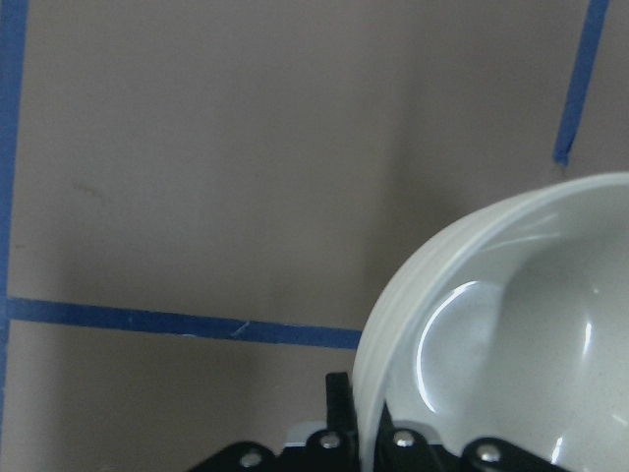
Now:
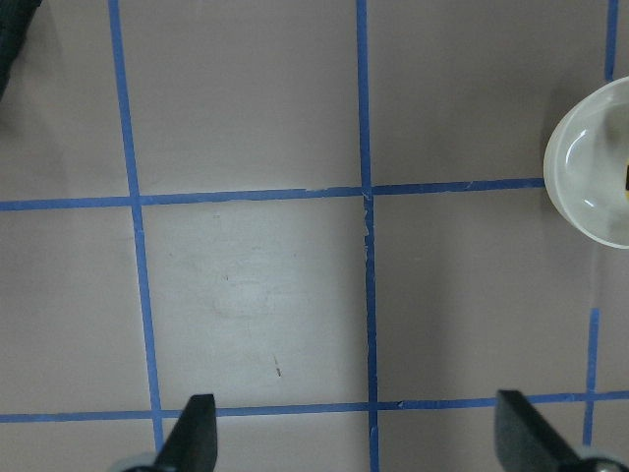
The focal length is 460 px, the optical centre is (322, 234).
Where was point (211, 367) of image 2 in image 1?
out of view
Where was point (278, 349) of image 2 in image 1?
out of view
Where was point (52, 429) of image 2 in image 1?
out of view
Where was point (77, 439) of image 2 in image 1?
out of view
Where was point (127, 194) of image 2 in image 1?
out of view
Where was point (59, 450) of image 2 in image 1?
out of view
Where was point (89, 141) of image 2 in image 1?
out of view
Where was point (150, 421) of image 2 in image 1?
out of view
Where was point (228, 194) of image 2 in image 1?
out of view
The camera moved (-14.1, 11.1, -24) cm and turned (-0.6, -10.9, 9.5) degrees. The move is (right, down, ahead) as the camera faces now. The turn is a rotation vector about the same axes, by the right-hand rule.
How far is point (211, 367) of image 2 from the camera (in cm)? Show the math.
Match in image 1: out of view, so can't triangulate
Depth ≈ 51.5 cm
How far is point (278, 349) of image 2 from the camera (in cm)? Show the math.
Match in image 1: out of view, so can't triangulate
Depth ≈ 51.0 cm
